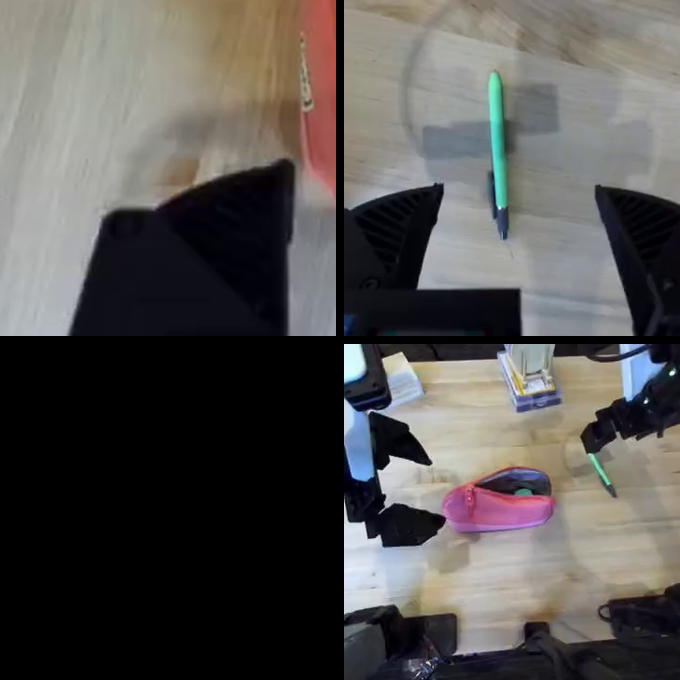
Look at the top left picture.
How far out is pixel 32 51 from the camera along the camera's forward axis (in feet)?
1.309

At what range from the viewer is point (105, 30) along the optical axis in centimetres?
39.0

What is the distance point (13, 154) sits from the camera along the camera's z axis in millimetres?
400

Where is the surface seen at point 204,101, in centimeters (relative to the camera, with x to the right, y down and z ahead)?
(2.0, -3.7, 37.6)

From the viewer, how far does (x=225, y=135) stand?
14.67 inches

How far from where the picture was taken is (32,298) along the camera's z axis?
39.6cm

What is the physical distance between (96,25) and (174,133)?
7.5 centimetres

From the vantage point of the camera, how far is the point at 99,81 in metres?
0.390

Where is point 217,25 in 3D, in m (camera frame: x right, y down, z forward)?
(0.028, -0.079, 0.375)

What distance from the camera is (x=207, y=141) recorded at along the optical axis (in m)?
0.375

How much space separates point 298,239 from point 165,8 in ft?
0.483

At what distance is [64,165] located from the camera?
1.291 ft

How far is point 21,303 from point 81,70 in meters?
0.132

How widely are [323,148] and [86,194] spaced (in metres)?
0.141

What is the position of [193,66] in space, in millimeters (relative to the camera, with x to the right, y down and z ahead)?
(14, -56, 378)

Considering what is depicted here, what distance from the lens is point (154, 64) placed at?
0.383 metres
